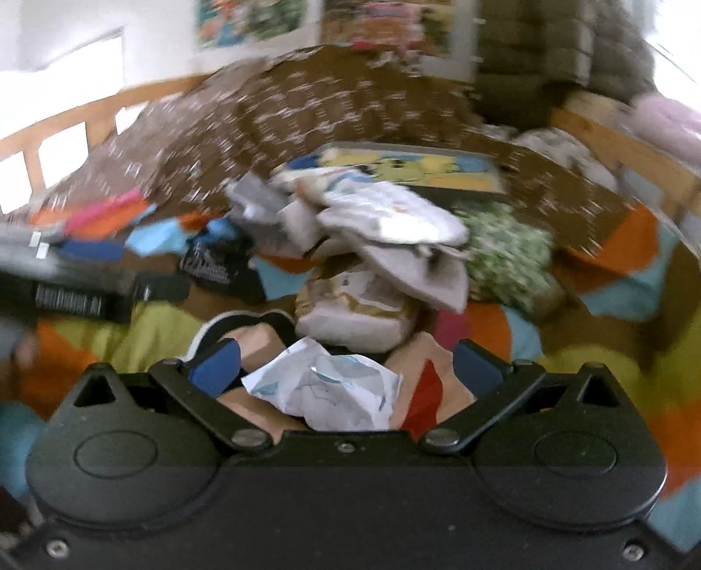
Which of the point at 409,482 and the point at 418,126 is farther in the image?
the point at 418,126

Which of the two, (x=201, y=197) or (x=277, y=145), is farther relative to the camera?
(x=277, y=145)

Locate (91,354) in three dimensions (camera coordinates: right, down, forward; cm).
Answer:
(-18.5, 5.6, 17.3)

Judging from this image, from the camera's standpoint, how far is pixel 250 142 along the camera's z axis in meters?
0.63

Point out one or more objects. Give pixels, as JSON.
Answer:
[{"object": "beige packet", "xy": [355, 307]}, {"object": "crumpled white wrapper", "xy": [329, 388]}, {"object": "green-speckled bag", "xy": [504, 250]}]

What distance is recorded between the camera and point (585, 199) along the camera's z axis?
0.38m

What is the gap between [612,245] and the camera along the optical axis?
31.2 cm

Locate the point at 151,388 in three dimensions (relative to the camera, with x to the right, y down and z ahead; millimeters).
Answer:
(-56, 31, 75)

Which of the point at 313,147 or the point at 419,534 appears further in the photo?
the point at 313,147

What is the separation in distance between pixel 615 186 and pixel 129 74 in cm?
175.8

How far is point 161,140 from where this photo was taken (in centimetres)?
56.6

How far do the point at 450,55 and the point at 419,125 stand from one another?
0.66 m

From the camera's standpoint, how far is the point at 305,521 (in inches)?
1.51

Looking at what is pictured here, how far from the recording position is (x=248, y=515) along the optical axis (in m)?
0.04

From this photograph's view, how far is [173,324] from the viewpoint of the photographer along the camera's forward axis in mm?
227

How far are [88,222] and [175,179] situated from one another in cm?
17.6

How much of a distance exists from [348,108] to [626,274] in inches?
26.34

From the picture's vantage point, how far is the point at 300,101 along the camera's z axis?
717 millimetres
